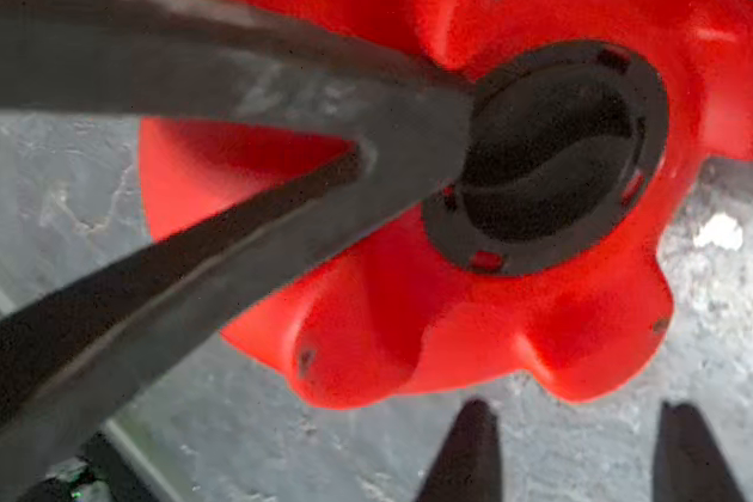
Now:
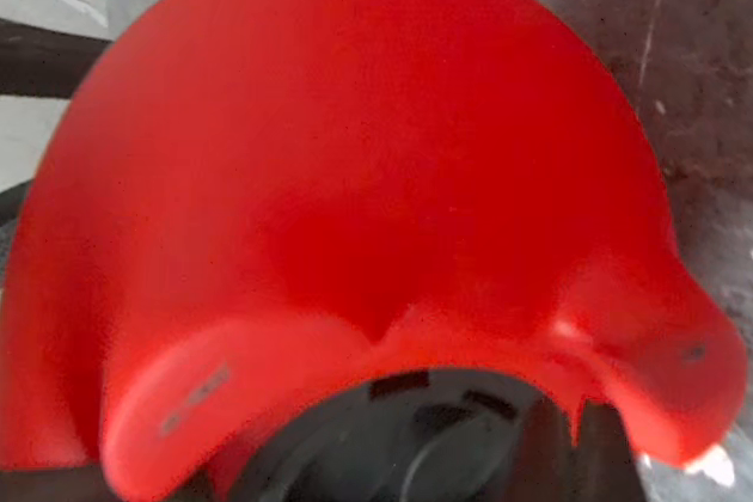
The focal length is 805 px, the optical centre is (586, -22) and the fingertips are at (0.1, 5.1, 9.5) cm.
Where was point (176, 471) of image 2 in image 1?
[471, 55]
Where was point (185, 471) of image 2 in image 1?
[476, 58]
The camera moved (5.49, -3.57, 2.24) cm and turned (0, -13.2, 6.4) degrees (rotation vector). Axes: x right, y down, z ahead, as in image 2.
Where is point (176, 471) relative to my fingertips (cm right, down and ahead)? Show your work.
In image 1: (471, 55)
Lens distortion: small
Corrected for the turn = (471, 55) rotated by (0, 13.2, -6.4) degrees = (666, 57)
Parallax in x = 666 - 176 = 490 px
Pixels from centre = 666 - 586 = 80 px
Depth = (focal length * move right - pixels from centre * move ahead) / parallax = (805 * 5.49 - 80 * 2.24) / 490 = (4419.45 - 179.2) / 490 = 4240.25 / 490 = 8.7 cm
Right of the camera: about -4.4 cm
Down from the camera: about 4.9 cm
From the fingertips = (right, down, depth) - fingertips = (-4.4, 4.9, 8.7) - (0.1, 5.1, 9.5) = (-4.5, -0.2, -0.8) cm
Between the fingers? maybe
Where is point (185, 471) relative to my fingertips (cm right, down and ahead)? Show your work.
In image 1: (476, 58)
Lens distortion: small
Corrected for the turn = (476, 58) rotated by (0, 13.2, -6.4) degrees = (672, 59)
Parallax in x = 672 - 185 = 487 px
Pixels from centre = 672 - 586 = 86 px
Depth = (focal length * move right - pixels from centre * move ahead) / parallax = (805 * 5.49 - 86 * 2.24) / 487 = (4419.45 - 192.64) / 487 = 4226.81 / 487 = 8.7 cm
Right of the camera: about -4.3 cm
Down from the camera: about 5.0 cm
From the fingertips = (right, down, depth) - fingertips = (-4.3, 5.0, 8.7) - (0.1, 5.1, 9.5) = (-4.4, -0.1, -0.8) cm
Between the fingers? maybe
